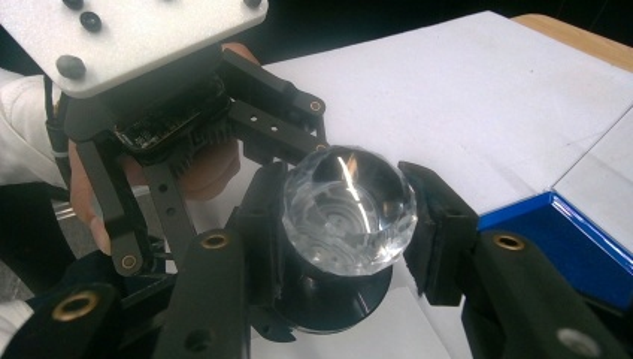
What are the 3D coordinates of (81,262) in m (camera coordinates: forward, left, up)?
(0.259, 0.188, -0.066)

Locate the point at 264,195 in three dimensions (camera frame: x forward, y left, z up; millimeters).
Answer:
(86, 13, -4)

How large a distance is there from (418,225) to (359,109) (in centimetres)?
27.2

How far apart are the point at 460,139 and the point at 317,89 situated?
0.169 m

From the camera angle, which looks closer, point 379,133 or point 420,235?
point 420,235

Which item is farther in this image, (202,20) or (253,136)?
(253,136)

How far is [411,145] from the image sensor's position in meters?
0.297

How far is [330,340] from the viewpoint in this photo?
18.7cm

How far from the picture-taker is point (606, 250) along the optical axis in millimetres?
196

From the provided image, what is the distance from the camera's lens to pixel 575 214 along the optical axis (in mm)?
212

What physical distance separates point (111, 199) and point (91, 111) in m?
0.037

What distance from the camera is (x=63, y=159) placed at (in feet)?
0.613

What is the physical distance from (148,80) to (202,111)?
2.3cm

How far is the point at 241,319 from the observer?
0.052 metres

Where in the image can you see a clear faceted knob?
(348, 210)

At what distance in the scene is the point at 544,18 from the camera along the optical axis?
0.505 m

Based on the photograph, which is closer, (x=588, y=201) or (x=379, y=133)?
(x=588, y=201)

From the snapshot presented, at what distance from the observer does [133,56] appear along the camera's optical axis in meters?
0.088
